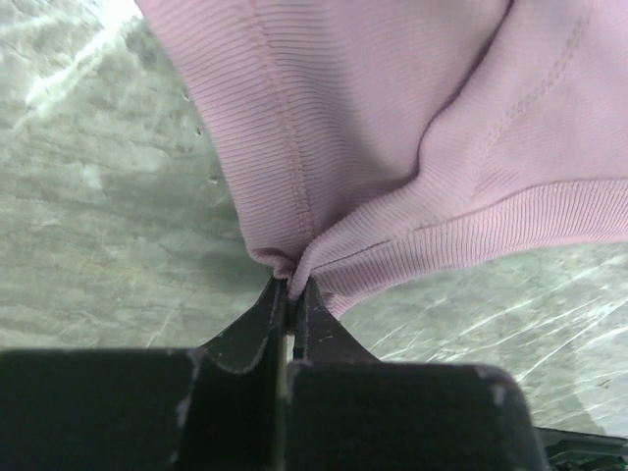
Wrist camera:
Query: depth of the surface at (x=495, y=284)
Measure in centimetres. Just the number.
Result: 17.8
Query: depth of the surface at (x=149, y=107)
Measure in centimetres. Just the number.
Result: 10.1
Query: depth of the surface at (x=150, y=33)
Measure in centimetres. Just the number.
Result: 9.0
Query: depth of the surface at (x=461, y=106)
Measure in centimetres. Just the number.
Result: 11.4
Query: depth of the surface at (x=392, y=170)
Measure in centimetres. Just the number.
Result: 12.6
